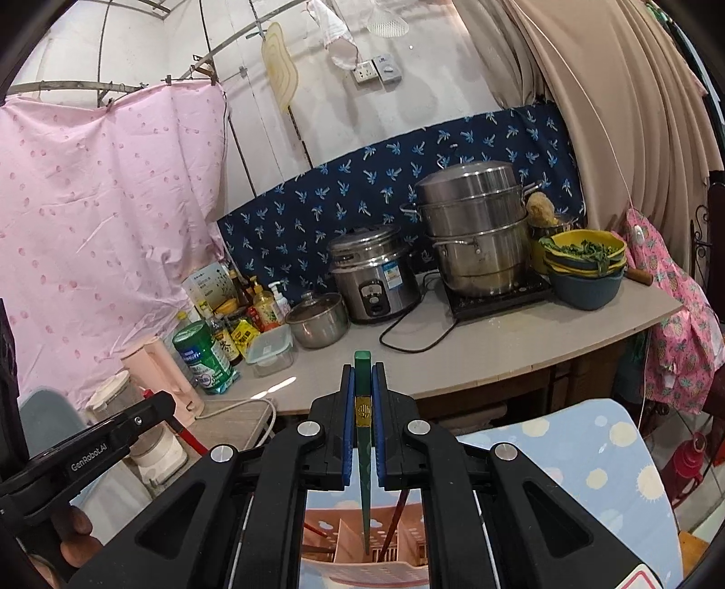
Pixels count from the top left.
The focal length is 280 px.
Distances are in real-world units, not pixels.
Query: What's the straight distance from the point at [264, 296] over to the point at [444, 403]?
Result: 70.5 centimetres or so.
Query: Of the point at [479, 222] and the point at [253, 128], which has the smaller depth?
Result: The point at [479, 222], by the look of it.
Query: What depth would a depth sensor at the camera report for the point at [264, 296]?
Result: About 97.6 centimetres from the camera.
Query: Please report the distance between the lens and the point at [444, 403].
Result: 64.9 centimetres.
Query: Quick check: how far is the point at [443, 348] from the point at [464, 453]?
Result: It comes to 58.0 centimetres.
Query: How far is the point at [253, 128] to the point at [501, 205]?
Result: Somewhere around 103.4 centimetres.
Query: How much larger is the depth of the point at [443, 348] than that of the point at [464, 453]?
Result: My estimate is 55.7 centimetres.
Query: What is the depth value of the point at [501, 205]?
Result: It's roughly 55.3 centimetres from the lens.
